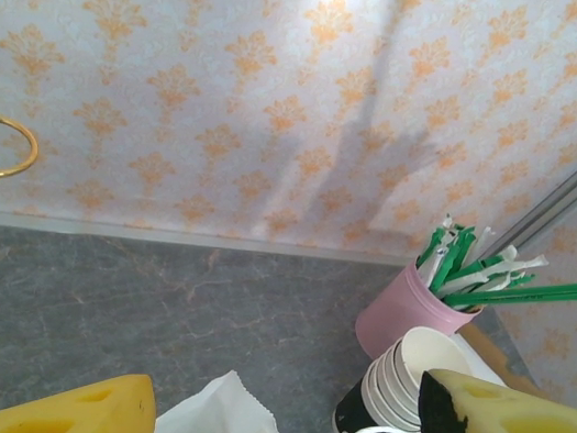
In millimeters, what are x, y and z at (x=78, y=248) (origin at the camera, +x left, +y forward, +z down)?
(275, 556, 43)

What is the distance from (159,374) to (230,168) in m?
0.281

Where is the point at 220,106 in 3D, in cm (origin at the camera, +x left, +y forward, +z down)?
(8.3, 52.7, -13.3)

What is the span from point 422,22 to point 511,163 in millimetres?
332

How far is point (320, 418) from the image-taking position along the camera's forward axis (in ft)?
1.742

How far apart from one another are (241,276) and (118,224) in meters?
0.195

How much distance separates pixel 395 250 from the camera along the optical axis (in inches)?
32.88

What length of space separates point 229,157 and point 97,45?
0.208m

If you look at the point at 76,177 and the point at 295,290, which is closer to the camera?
the point at 76,177

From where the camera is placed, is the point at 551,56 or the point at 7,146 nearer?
the point at 7,146

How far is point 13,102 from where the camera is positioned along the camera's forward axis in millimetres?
467

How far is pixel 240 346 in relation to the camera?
554 millimetres

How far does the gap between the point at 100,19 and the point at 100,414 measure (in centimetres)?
44.9

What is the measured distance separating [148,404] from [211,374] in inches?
17.78

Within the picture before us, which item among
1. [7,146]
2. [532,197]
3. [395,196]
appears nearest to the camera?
[7,146]

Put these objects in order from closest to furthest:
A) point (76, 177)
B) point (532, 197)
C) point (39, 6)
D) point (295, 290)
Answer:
point (39, 6), point (76, 177), point (295, 290), point (532, 197)

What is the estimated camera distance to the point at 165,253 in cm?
60.9

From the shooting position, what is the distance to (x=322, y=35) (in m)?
0.490

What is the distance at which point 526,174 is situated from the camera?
2.459 ft

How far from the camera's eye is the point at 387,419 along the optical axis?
1.444ft

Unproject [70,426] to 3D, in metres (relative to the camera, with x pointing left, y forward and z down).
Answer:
(0.035, 0.067, 0.034)

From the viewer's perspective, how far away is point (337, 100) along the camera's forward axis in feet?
1.831
